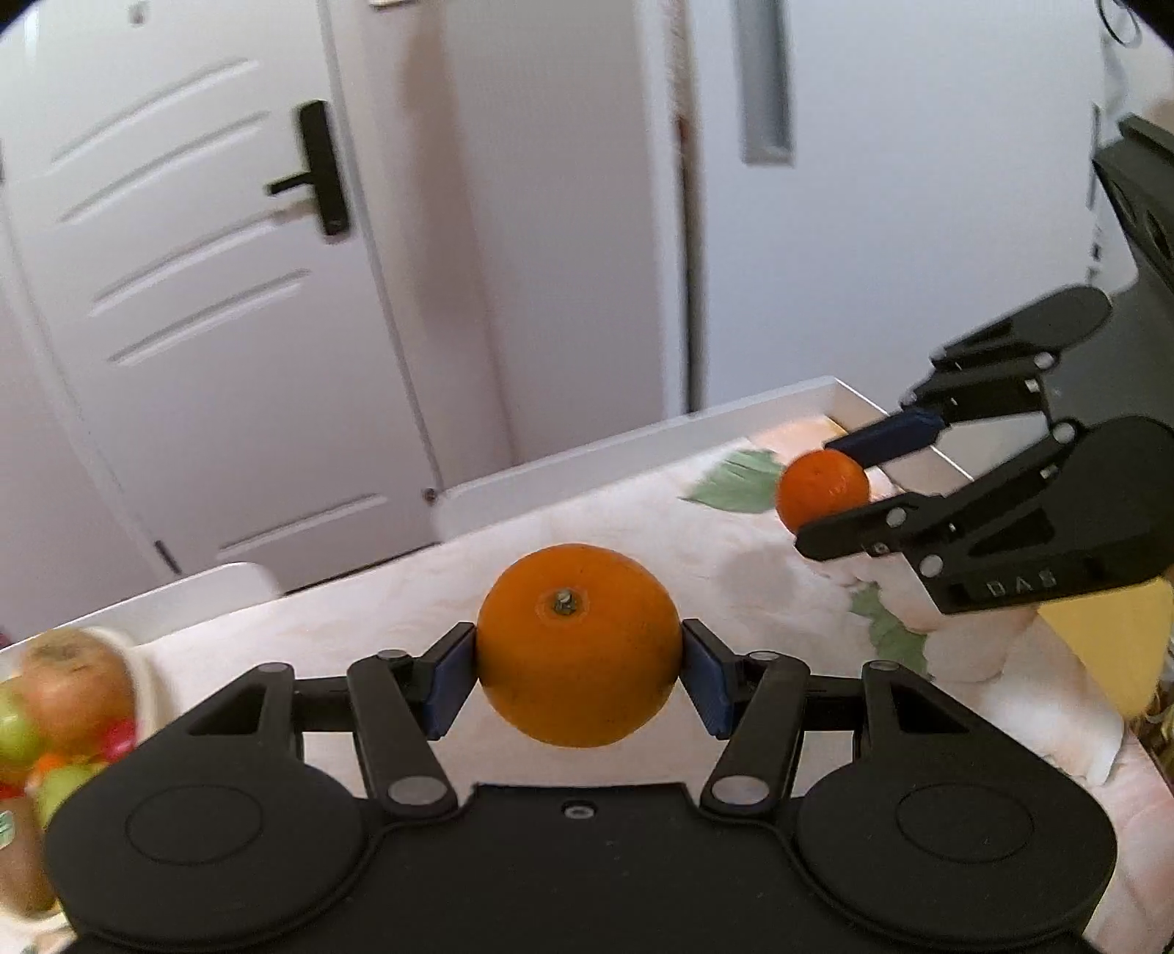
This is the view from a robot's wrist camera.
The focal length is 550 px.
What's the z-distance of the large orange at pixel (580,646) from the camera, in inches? 4.8 inches
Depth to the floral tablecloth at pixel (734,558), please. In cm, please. 27.9 centimetres
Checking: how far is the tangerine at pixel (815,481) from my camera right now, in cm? 18.5 centimetres
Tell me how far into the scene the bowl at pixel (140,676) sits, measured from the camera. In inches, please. 8.2 inches
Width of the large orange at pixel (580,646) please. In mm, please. 51 millimetres
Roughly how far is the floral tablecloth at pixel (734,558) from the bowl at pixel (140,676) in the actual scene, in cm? 32.5 centimetres
